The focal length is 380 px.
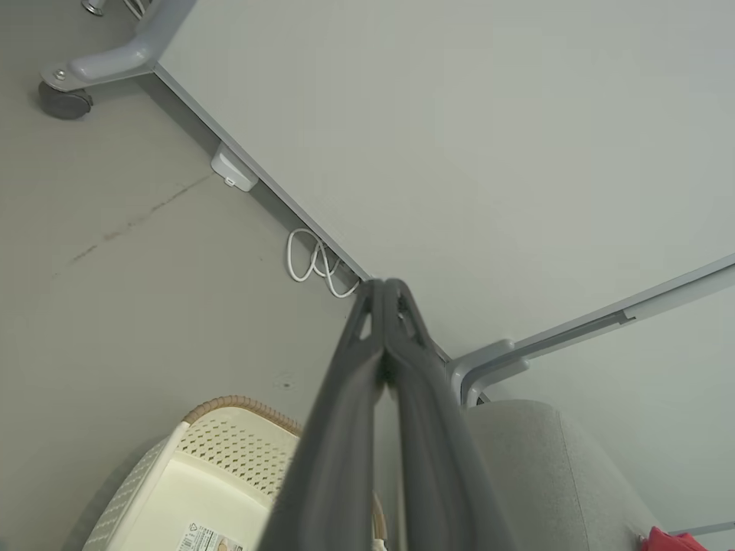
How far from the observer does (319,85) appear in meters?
0.636

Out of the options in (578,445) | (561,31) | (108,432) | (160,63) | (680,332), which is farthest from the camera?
(680,332)

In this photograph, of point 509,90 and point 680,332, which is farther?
point 680,332

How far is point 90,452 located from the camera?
426mm

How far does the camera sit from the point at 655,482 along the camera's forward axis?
110.8 centimetres

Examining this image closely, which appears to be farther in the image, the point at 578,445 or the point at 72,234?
the point at 578,445

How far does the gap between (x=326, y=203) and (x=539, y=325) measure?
22.02 inches

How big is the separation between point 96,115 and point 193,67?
17.9 cm

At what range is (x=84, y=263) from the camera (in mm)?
511

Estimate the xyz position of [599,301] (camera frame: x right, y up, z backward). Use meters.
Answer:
(0.506, -0.056, -0.779)

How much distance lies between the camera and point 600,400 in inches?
37.43

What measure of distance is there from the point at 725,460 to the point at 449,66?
131.6cm

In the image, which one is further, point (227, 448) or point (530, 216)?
point (530, 216)

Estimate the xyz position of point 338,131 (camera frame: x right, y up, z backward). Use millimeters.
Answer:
(-53, 264, -679)

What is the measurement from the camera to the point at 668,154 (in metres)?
0.578

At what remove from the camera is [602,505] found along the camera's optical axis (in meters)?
0.515

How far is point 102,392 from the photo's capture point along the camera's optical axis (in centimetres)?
46.1

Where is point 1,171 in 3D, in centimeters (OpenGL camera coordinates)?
(-46.7, 13.2, -48.3)

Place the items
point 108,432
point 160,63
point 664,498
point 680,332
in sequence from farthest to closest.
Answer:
point 664,498, point 680,332, point 160,63, point 108,432

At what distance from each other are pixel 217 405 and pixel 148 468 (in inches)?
3.18

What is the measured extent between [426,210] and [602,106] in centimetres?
34.4

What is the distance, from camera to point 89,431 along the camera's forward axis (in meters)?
0.435

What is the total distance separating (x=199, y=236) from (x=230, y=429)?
359 mm
